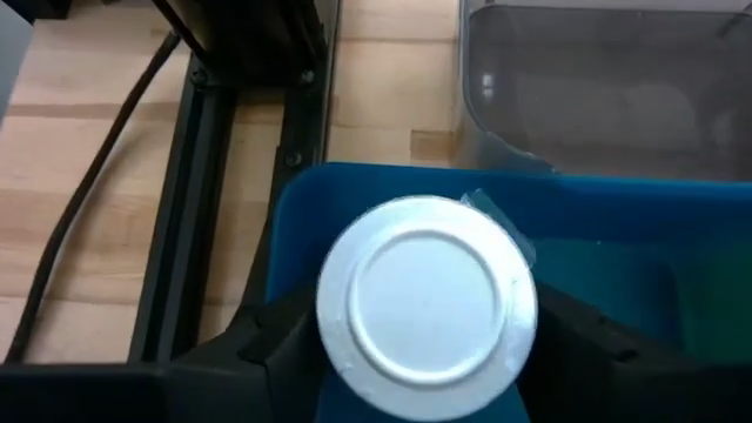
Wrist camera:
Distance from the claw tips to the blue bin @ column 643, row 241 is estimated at 13.6 cm.
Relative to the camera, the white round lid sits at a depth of 7.6 cm.
